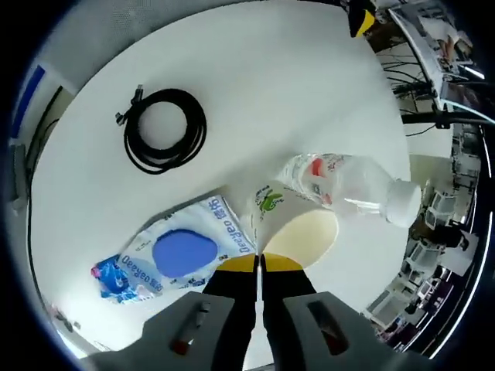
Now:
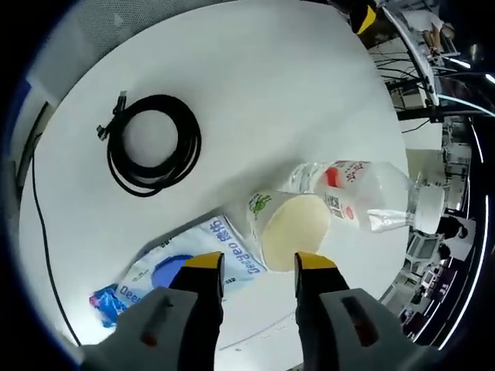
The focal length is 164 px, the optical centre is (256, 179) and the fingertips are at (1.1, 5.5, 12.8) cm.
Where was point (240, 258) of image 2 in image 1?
[233, 236]
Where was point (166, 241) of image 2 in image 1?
[169, 215]
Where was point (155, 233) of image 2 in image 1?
[160, 207]
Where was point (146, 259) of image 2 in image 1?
[150, 230]
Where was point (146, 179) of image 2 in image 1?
[156, 160]
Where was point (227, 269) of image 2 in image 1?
[221, 246]
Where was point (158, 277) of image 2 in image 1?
[159, 248]
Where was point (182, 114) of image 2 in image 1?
[191, 105]
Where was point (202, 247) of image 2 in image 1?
[201, 223]
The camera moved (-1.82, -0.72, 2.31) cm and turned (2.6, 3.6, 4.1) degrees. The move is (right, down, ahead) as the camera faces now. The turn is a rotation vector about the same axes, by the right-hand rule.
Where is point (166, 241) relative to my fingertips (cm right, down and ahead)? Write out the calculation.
Same point in image 1: (169, 215)
Lens distortion: too large to triangulate
Depth by eye ≈ 15.6 cm
Right of the camera ≈ -10.2 cm
Down from the camera ≈ 7.0 cm
From the fingertips = (right, down, depth) - fingertips = (-10.2, 7.0, 15.6) - (1.1, 5.5, 12.8) = (-11.3, 1.5, 2.8) cm
Is that point where the fingertips would close? no
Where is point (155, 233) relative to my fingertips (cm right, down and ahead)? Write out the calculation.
Same point in image 1: (160, 207)
Lens distortion: too large to triangulate
Depth by eye ≈ 16.1 cm
Right of the camera ≈ -12.1 cm
Down from the camera ≈ 6.5 cm
From the fingertips = (right, down, depth) - fingertips = (-12.1, 6.5, 16.1) - (1.1, 5.5, 12.8) = (-13.2, 1.0, 3.3) cm
Is that point where the fingertips would close? no
